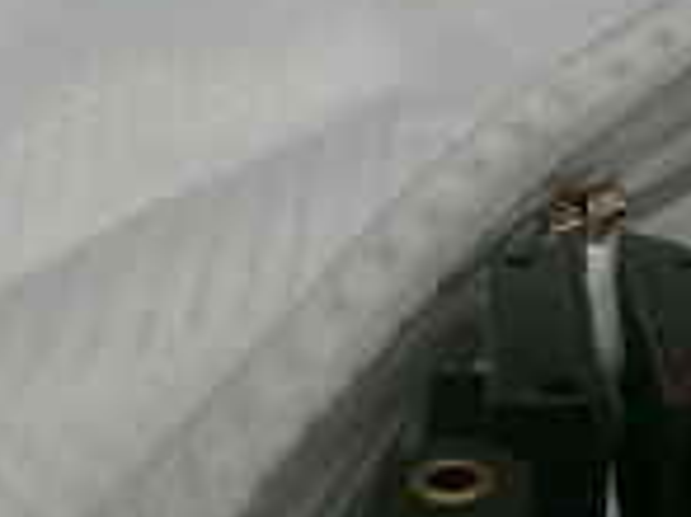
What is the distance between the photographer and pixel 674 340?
0.081 m

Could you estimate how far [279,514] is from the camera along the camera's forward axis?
0.103 metres

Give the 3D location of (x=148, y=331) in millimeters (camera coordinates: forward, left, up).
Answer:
(174, 31, -12)

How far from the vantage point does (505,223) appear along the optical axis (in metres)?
0.101

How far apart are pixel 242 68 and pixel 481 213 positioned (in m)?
0.147

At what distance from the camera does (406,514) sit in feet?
0.219

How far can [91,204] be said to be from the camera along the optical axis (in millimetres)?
207

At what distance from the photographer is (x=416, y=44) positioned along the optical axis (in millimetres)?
242

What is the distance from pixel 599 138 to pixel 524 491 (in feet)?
0.160

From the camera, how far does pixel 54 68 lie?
0.238 metres

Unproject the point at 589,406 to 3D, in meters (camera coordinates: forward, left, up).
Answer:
(0.075, -0.019, -0.011)

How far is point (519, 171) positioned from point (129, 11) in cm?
17.6

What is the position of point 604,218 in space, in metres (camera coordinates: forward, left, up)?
(0.109, -0.028, 0.004)

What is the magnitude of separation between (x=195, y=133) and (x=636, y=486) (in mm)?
156

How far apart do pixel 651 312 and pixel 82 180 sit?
0.149 meters

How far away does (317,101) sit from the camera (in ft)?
0.747

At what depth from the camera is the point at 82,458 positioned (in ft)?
0.493

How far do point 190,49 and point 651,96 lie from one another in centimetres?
15.6
